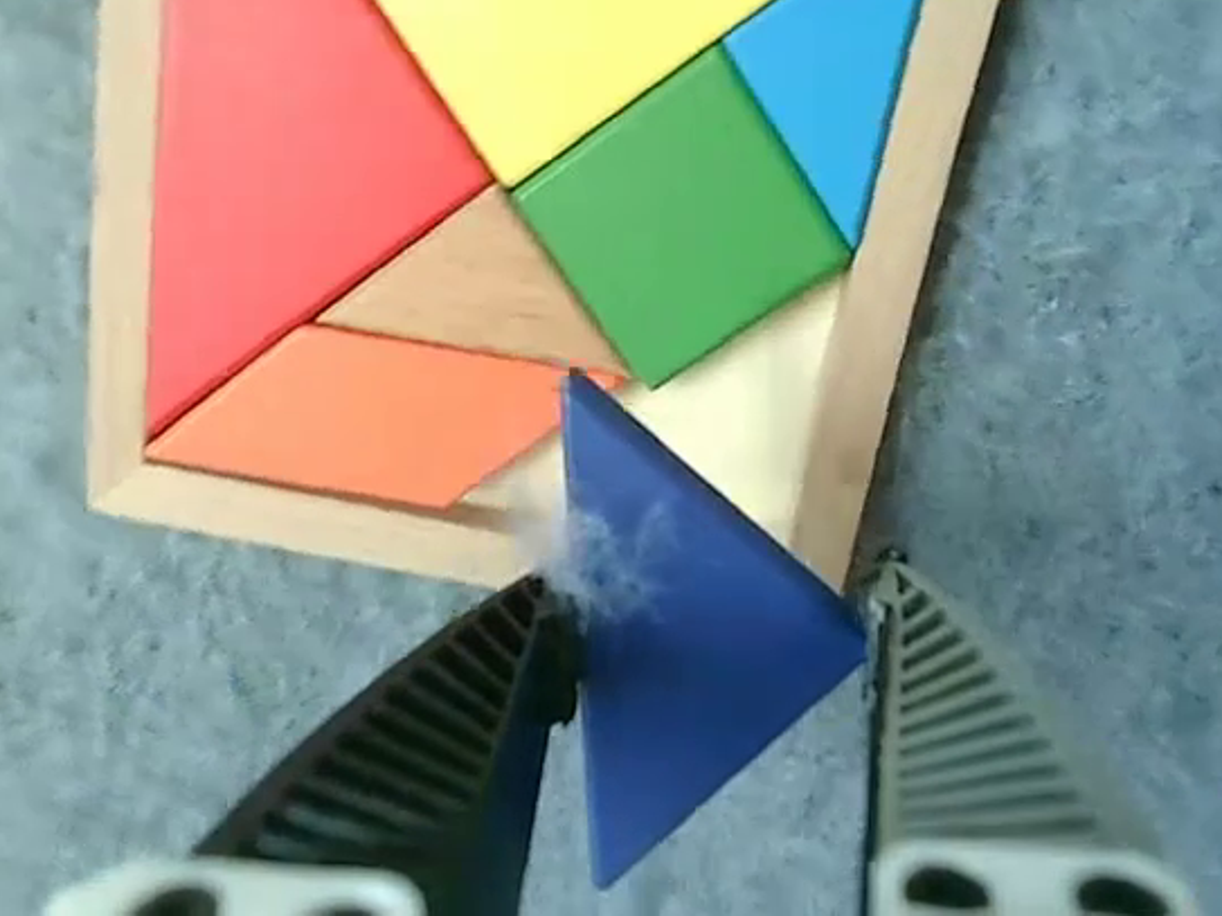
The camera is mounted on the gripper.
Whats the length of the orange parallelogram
5cm
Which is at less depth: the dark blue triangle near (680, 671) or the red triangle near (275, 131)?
the dark blue triangle
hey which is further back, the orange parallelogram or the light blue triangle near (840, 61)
the orange parallelogram
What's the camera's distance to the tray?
14cm
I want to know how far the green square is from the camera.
14cm
